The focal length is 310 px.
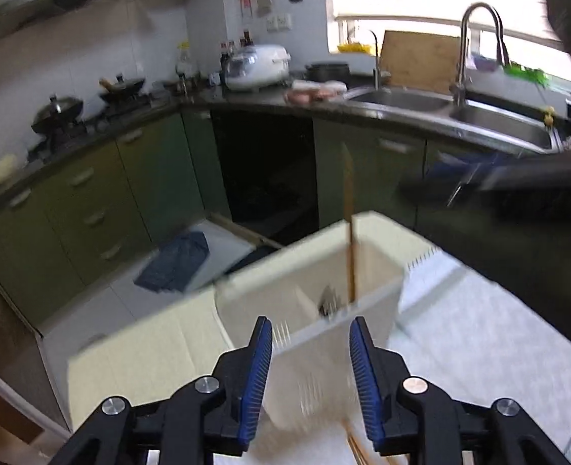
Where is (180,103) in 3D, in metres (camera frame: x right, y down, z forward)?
(-0.565, -0.691, 1.502)

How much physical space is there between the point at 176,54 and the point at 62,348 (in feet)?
6.51

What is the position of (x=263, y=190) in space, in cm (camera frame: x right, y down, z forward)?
(-10.0, -19.1, 142.2)

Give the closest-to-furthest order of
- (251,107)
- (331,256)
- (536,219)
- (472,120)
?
1. (536,219)
2. (331,256)
3. (472,120)
4. (251,107)

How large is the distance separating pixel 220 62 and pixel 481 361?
6.495ft

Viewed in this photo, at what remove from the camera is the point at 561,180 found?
71 millimetres

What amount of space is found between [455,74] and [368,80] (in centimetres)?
42.4

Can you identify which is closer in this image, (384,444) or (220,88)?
(384,444)

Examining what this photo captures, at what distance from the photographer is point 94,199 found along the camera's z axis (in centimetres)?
133.9

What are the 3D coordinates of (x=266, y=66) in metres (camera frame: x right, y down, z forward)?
(-0.103, -0.775, 1.313)

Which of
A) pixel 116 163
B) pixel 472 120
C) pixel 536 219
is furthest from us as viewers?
pixel 116 163

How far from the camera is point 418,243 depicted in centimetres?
48.9

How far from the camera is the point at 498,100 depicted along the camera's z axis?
0.96m

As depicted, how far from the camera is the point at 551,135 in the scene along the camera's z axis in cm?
71.8

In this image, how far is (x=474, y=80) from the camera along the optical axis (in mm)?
1007

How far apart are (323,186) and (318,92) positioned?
0.35 meters

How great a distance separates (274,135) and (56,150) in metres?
1.09

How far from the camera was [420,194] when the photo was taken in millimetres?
150

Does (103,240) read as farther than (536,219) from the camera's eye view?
Yes

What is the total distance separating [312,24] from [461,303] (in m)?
1.56

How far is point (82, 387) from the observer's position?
0.32 metres

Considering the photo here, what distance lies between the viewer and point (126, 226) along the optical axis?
5.055 feet

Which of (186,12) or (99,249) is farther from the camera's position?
(186,12)
